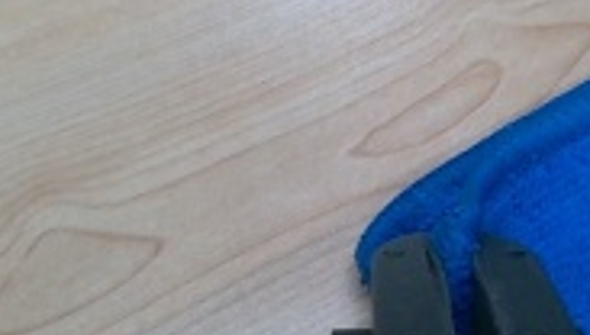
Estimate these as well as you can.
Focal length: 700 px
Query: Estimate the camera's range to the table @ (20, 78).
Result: 13.8 centimeters
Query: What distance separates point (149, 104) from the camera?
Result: 13.5 centimeters
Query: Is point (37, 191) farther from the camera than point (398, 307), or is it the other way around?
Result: Point (37, 191)
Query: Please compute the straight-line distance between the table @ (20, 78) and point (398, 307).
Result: 9.0 centimeters
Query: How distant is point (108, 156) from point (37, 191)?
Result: 1.3 centimeters
